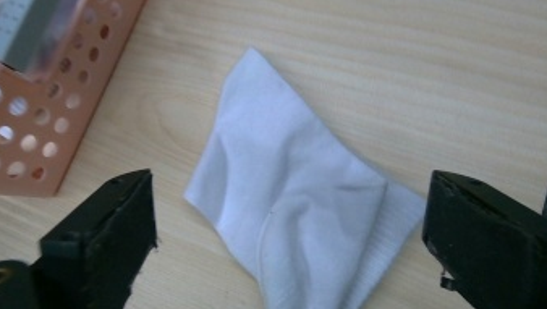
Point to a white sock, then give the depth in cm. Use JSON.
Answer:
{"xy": [296, 215], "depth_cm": 17.4}

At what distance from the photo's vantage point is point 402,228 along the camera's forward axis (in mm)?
166

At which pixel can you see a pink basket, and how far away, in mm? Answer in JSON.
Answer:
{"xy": [38, 126], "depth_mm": 175}

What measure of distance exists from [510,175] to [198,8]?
0.661 feet

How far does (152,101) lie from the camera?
21.3 centimetres

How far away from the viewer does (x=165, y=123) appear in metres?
0.209

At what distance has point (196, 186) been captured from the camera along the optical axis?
18.3 cm

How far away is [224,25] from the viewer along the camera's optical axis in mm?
219

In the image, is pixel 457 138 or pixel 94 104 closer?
pixel 457 138

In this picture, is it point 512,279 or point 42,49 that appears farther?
point 42,49

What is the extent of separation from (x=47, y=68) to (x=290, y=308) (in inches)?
6.42

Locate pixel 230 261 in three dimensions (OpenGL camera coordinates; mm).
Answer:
(-23, -57, -187)

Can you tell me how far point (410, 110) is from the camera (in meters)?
0.195

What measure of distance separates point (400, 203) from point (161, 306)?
0.445 feet

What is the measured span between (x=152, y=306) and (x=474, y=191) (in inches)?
6.68

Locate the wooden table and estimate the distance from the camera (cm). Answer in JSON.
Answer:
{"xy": [436, 62], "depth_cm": 20.0}

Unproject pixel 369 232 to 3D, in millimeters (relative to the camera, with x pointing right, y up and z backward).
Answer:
(45, -36, -164)

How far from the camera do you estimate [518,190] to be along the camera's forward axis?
0.180 metres

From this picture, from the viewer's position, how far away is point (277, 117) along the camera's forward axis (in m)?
0.185

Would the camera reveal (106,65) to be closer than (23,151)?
No
